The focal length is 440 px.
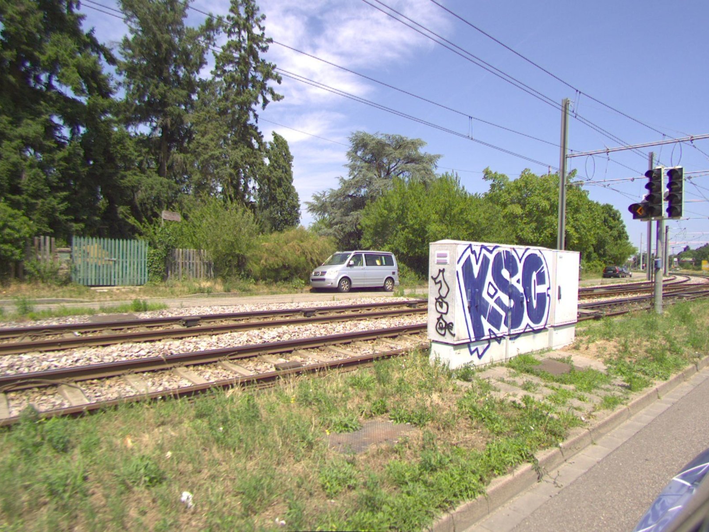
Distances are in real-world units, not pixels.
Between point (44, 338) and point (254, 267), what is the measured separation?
12.2 m

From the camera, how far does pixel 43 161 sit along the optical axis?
19.1m

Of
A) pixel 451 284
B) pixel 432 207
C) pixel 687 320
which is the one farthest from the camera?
pixel 432 207

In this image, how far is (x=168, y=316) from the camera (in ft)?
32.4

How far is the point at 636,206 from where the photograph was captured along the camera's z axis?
35.2 feet

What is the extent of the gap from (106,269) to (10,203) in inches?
185

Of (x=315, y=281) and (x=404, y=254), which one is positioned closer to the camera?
(x=315, y=281)

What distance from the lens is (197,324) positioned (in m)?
9.51

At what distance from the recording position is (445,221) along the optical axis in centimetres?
2948

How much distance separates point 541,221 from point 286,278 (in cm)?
2951

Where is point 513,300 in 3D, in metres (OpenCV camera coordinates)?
(2.01, 0.42, 5.66)

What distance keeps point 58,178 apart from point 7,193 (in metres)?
2.07

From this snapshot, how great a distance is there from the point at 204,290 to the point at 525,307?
46.8 feet

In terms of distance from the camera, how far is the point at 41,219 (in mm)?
17618

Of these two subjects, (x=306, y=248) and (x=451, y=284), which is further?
(x=306, y=248)

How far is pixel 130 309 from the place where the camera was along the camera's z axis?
10038mm

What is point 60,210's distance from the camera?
18136mm

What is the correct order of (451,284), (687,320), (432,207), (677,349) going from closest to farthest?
1. (451,284)
2. (677,349)
3. (687,320)
4. (432,207)

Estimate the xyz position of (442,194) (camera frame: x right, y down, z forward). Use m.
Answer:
(5.63, -4.38, 28.37)

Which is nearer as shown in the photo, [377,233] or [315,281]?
[315,281]

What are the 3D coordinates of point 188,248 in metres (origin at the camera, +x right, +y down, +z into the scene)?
(-7.80, -0.79, 20.27)

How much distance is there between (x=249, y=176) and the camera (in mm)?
25502

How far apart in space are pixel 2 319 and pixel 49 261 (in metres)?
7.17
